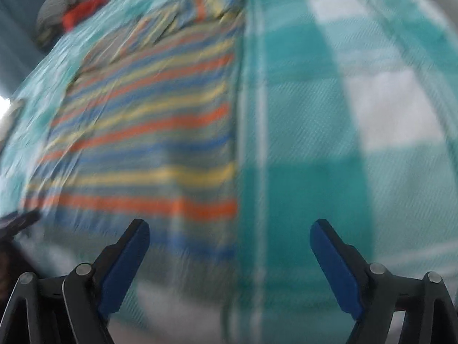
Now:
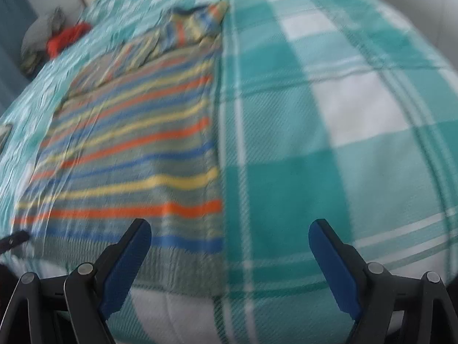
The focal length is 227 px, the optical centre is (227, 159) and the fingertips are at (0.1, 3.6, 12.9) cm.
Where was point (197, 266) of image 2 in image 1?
[206, 270]
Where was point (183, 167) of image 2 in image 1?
[197, 160]
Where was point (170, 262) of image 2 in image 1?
[179, 264]
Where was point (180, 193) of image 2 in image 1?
[192, 190]
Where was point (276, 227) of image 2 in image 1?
[294, 237]
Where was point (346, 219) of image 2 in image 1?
[369, 236]
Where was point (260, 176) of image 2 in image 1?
[281, 179]
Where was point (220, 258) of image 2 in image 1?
[231, 264]
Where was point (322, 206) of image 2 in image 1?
[345, 220]
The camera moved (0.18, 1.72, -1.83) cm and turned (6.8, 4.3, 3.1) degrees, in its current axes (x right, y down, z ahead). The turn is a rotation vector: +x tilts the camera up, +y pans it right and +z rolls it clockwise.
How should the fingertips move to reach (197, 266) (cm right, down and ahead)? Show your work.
Same point in image 1: (206, 270)
Lens distortion: noticeable, but triangulation still works here
Without the rotation = (206, 270) rotated by (-6.8, -4.3, -3.1) degrees = (194, 308)
Parallax in y = 308 - 266 = 42 px
Pixels from centre = 308 - 159 = 149 px
Depth = (focal length · move down - pixels from centre · move ahead) / parallax = (227 · 1.72 - 149 · (-1.83)) / 42 = (390.44 - (-272.67)) / 42 = 663.11 / 42 = 15.8 cm
Right of the camera ≈ -2.3 cm
Down from the camera ≈ 8.1 cm
From the fingertips = (right, down, depth) - fingertips = (-2.3, 8.1, 15.8) - (0.1, 3.6, 12.9) = (-2.4, 4.5, 2.9) cm
Between the fingers? no
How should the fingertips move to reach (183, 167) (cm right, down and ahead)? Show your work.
Same point in image 1: (197, 160)
Lens distortion: small
Without the rotation = (197, 160) rotated by (-6.8, -4.3, -3.1) degrees = (180, 189)
Parallax in y = 189 - 167 = 22 px
Pixels from centre = 189 - 159 = 30 px
Depth = (focal length · move down - pixels from centre · move ahead) / parallax = (227 · 1.72 - 30 · (-1.83)) / 22 = (390.44 - (-54.9)) / 22 = 445.34 / 22 = 20.2 cm
Right of the camera = (x - centre x) · depth / focal length = (183 - 227) · 20.2 / 227 = -3.9 cm
Down from the camera = (y - centre y) · depth / focal length = (167 - 159) · 20.2 / 227 = 0.7 cm
From the fingertips = (right, down, depth) - fingertips = (-3.9, 0.7, 20.2) - (0.1, 3.6, 12.9) = (-4.0, -2.9, 7.3) cm
Between the fingers? no
